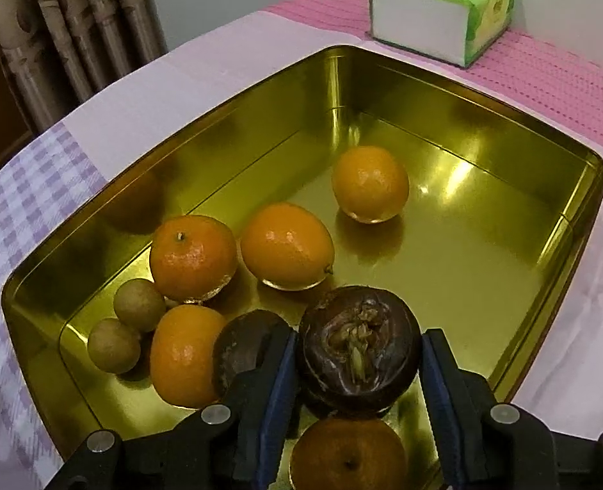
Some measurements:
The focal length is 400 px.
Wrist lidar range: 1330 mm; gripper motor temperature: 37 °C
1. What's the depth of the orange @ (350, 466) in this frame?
approximately 10.4 cm
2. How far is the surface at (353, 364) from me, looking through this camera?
approximately 10.6 cm
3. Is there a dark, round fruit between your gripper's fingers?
Yes, a dark, round fruit is between my gripper's fingers.
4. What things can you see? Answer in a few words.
Orange fruits, dark round fruits, small brown fruits, a gold tray, cloths, a green and white box, a curtain.
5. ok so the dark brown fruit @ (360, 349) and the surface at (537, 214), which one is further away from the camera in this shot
the surface at (537, 214)
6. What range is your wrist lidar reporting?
My wrist lidar is reporting a range of 1330 mm.
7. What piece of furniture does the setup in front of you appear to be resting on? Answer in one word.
Table
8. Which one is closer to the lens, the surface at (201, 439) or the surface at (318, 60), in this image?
the surface at (201, 439)
